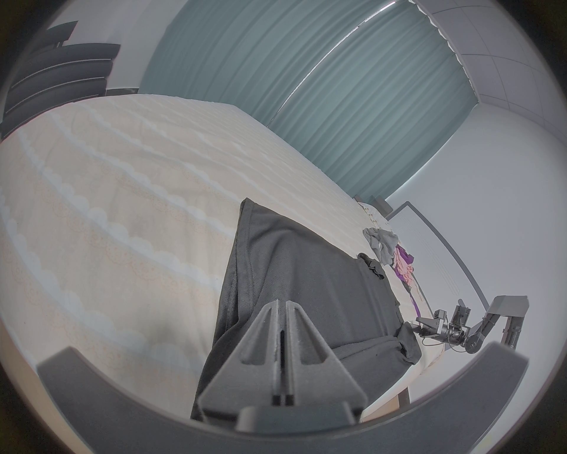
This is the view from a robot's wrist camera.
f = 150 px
From where the picture was taken, the surface at (417, 166) is about 1.49 m away.
The straight-line distance between the surface at (230, 315) and the surface at (376, 162) is 1.99 m.
From the lens, the surface at (283, 247) is about 0.25 m away.
